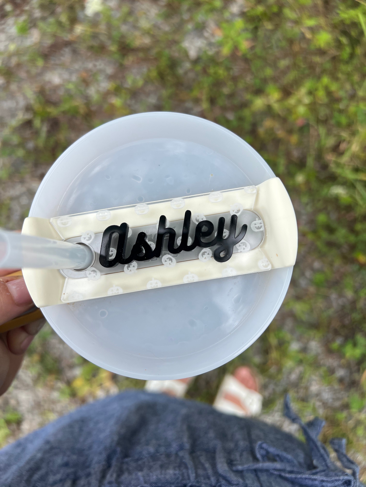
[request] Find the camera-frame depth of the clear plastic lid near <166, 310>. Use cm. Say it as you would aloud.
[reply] seventeen centimetres
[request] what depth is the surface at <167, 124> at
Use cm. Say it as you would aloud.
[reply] seventeen centimetres
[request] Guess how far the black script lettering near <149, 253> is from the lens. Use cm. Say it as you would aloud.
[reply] fifteen centimetres
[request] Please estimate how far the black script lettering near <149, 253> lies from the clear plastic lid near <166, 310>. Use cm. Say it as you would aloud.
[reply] three centimetres
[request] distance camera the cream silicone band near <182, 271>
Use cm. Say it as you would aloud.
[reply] sixteen centimetres
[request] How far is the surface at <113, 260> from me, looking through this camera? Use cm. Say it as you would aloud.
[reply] fifteen centimetres
